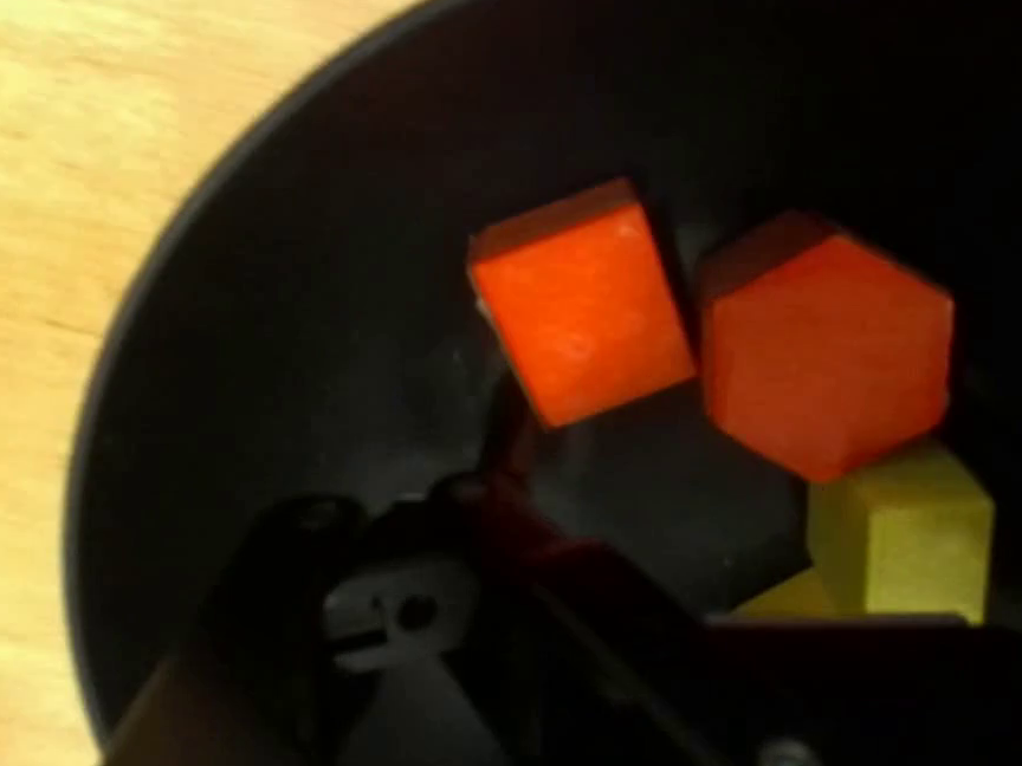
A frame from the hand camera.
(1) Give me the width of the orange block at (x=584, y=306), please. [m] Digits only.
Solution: 0.028
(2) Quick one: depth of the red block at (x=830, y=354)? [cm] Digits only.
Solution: 13.2
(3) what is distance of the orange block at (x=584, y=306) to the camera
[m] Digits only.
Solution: 0.135
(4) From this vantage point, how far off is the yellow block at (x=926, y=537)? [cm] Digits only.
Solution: 13.2
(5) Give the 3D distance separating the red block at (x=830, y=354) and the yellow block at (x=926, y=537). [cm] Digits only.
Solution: 3.1
